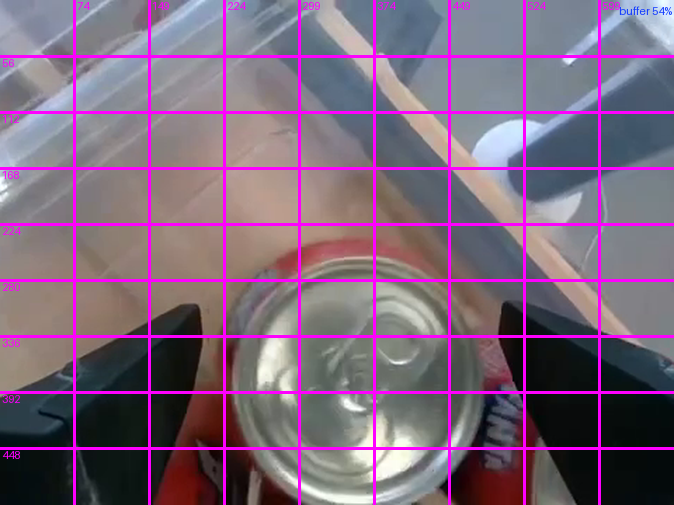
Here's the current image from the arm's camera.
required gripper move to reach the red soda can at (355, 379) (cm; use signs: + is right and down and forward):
(-0.2, 0.6, -1.1)
